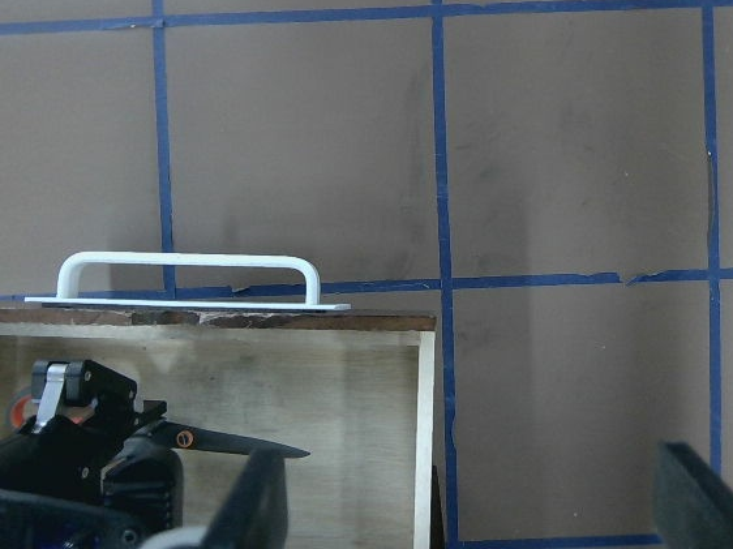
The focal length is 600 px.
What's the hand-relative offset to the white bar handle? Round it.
24cm to the left, 2cm up and 23cm forward from the fingertips.
